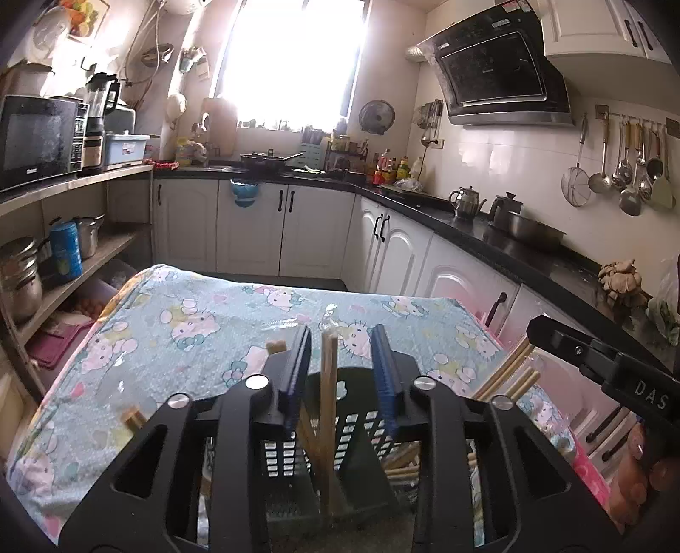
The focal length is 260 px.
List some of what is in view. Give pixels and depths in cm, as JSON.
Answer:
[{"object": "black slotted basket", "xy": [353, 430], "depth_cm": 17.7}, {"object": "cartoon-print cloth", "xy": [178, 323], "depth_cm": 37.3}]

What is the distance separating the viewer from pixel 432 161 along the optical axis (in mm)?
1703

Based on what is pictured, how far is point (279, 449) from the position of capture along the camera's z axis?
0.165m

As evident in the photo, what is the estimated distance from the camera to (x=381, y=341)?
99 mm

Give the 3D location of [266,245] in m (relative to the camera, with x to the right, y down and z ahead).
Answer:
(-0.445, -0.156, 1.550)

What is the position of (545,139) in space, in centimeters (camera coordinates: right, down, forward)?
(92.4, -58.8, 78.6)

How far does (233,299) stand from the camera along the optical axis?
475mm

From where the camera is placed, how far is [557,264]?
576 millimetres

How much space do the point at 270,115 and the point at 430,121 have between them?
124.7 centimetres

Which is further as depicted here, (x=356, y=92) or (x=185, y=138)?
(x=356, y=92)

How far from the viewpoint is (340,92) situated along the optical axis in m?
1.818

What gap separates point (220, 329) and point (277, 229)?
3.933 ft

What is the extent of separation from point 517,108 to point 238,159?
72.58 inches

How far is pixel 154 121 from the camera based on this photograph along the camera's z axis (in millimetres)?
1210

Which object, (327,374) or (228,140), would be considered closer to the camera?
(327,374)

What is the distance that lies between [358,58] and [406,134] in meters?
0.792

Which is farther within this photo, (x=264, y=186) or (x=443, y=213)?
(x=264, y=186)

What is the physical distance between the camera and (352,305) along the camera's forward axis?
0.544 meters
